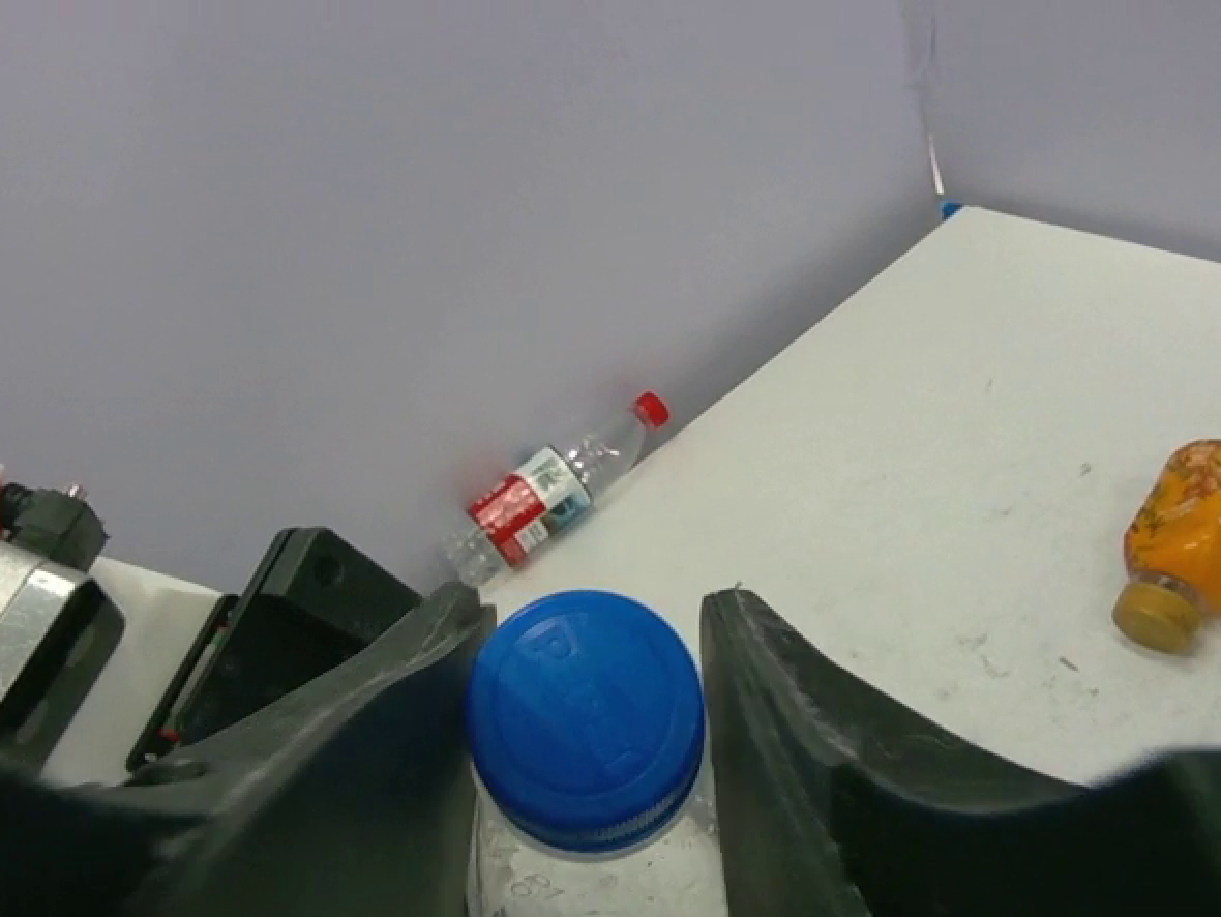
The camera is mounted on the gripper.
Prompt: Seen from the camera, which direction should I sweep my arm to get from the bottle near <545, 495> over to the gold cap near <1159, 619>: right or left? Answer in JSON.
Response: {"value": "right"}

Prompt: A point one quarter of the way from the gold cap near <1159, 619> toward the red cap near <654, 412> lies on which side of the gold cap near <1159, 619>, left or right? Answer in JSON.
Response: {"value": "left"}

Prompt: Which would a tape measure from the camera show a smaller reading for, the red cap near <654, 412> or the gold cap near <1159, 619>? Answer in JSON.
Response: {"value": "the gold cap"}

